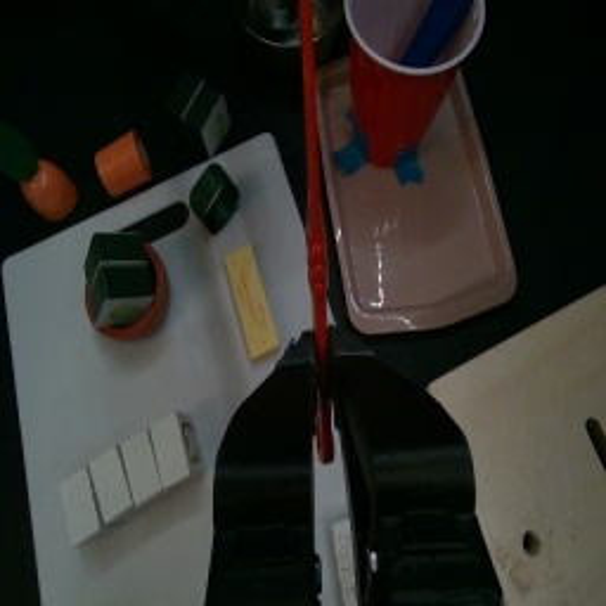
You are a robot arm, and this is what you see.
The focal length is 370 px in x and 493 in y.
the pink tray at <436, 226> distance to camera (cm): 34
the point at <91, 278> depth (from camera) (cm): 29
closest between the point at <389, 415> and the point at <185, 415>: point at <389, 415>
the point at <143, 507> depth (from camera) (cm): 28
depth of the point at <226, 266> (cm): 33
the point at <185, 403> distance from lens (cm): 31
the point at <226, 266>–the pink tray at <436, 226> distance (cm): 19
the point at <405, 429> distance to camera (cm): 8
